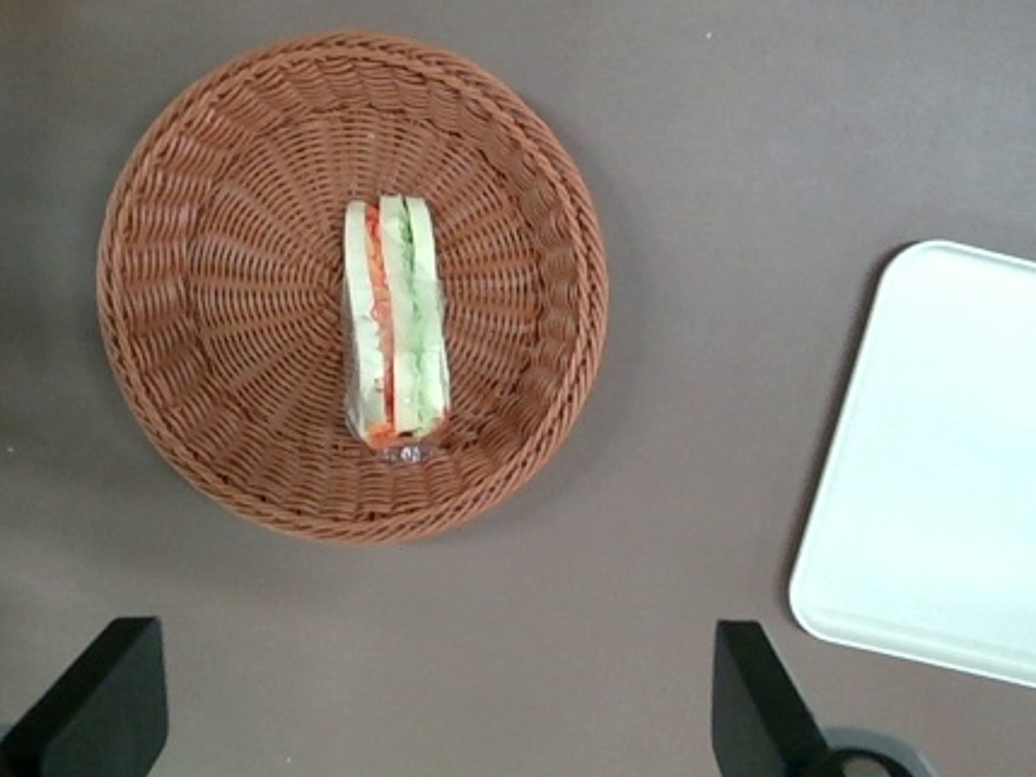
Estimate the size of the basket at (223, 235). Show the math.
Actual span ≈ 28.9 cm
Edge pixels: (353, 34), (353, 541)
Span in pixels = 541 - 34 = 507 px
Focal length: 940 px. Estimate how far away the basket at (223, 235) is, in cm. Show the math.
Distance from the camera = focal length × actual span / span in pixels = 940 × 28.9 / 507 = 53.6 cm
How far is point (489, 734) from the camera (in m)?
0.620
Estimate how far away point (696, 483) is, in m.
0.592
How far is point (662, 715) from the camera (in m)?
0.614
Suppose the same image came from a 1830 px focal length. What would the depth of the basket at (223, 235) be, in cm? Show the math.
Distance from the camera = focal length × actual span / span in pixels = 1830 × 28.9 / 507 = 104.3 cm
